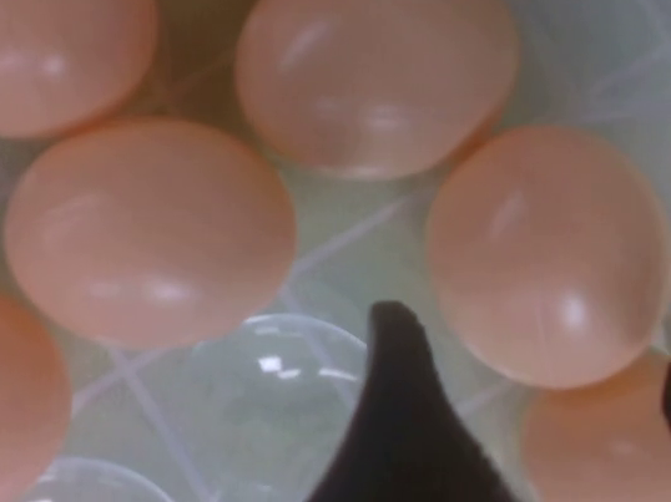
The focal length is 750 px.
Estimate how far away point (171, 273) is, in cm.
13.7
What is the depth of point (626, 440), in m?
0.147
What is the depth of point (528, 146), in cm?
14.9
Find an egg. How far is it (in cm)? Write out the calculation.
Location: (546, 254)
Endpoints: (548, 126), (548, 388)
Span in pixels = 388 - 126 = 262 px
Physical span: about 5.3 cm
Distance = focal length * physical span / span in pixels = 750 * 5.3 / 262 = 15.2 cm
